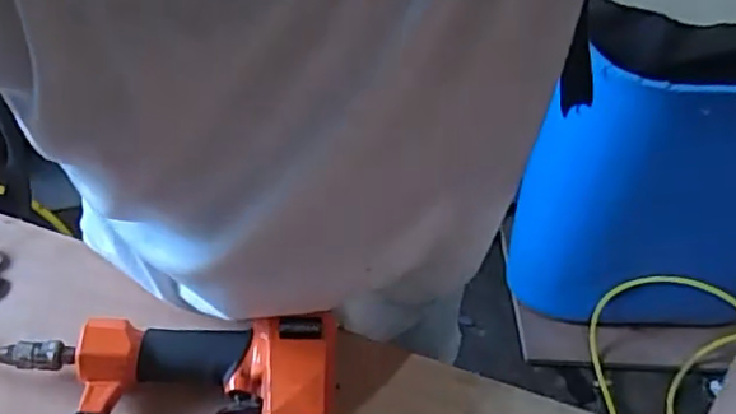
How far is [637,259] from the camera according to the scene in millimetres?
1232

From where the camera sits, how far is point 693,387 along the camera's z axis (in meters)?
1.357

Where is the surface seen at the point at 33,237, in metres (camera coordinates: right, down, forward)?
(-0.304, 0.028, 0.633)

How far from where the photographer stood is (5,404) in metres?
0.517

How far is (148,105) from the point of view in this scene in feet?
0.895

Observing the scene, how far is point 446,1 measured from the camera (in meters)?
0.253

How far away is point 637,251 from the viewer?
48.14 inches

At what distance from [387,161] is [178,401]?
289 mm

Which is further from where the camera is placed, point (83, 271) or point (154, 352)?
point (83, 271)

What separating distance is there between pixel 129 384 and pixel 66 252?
175 mm

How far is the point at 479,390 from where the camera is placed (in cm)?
59.2

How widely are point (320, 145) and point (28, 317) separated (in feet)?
1.332

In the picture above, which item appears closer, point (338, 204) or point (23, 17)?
point (23, 17)

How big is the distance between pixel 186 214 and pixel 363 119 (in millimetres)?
117

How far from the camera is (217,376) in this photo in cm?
53.2

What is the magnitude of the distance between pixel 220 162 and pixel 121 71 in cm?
7.8

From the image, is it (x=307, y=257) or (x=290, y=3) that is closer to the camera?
(x=290, y=3)

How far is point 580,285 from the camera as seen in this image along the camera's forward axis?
132.1cm

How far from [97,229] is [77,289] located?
0.081 meters

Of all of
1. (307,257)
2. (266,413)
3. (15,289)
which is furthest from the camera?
(15,289)

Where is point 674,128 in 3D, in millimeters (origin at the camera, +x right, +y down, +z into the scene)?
(437, -115, 1125)

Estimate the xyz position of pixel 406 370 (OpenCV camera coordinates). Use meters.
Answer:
(0.029, 0.129, 0.592)

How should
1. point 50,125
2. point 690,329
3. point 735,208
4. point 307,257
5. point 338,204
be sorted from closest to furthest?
point 50,125, point 338,204, point 307,257, point 735,208, point 690,329
